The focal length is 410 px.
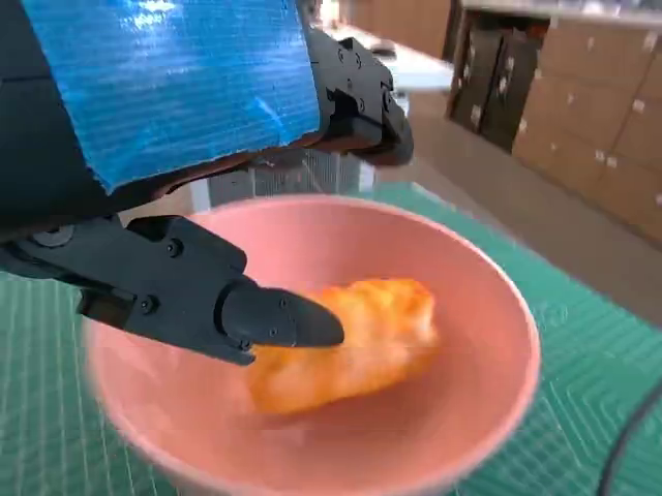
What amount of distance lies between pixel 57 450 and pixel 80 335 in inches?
3.57

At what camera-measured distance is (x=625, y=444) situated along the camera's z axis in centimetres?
22.7

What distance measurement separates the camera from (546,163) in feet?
7.221

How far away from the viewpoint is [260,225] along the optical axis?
24.7cm

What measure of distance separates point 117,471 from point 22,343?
134 mm

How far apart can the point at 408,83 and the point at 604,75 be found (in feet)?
4.673

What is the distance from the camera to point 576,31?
198.2cm

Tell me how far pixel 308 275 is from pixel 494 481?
15.5 centimetres

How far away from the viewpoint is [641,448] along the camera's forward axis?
0.752 feet

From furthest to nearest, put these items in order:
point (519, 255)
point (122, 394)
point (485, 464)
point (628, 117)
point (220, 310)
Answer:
1. point (628, 117)
2. point (519, 255)
3. point (485, 464)
4. point (122, 394)
5. point (220, 310)

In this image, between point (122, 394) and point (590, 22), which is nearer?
point (122, 394)

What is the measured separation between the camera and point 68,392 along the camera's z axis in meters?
0.248

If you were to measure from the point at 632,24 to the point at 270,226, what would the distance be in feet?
7.306

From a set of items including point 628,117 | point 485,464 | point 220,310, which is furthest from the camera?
point 628,117

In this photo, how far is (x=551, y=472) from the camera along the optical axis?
0.219 m

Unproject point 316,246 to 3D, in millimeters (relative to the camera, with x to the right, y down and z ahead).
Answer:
(-9, -3, 259)

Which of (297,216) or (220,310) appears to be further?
(297,216)

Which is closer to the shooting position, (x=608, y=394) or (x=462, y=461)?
(x=462, y=461)

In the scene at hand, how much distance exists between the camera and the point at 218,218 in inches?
9.18

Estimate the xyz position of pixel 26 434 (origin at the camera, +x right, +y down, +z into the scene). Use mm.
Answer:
(-169, 103, 224)

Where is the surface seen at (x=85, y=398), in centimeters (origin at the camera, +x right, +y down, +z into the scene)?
(-14.9, 9.0, 24.5)

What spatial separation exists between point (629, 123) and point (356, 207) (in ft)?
6.810

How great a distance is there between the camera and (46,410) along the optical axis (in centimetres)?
23.7
